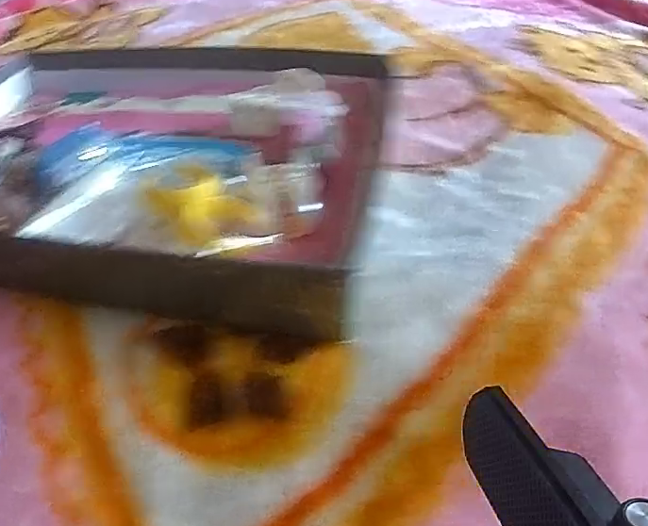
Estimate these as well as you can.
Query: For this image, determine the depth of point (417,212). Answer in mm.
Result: 309 mm
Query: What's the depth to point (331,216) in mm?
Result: 300 mm
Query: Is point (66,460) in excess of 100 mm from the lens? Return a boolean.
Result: true
